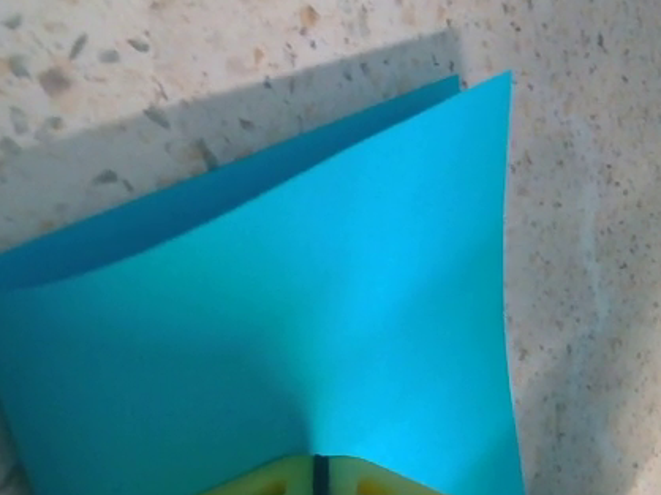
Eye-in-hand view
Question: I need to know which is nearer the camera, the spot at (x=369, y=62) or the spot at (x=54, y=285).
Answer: spot at (x=54, y=285)

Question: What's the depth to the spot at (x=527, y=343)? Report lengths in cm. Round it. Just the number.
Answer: 15

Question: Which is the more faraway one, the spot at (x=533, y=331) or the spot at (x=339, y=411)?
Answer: spot at (x=533, y=331)

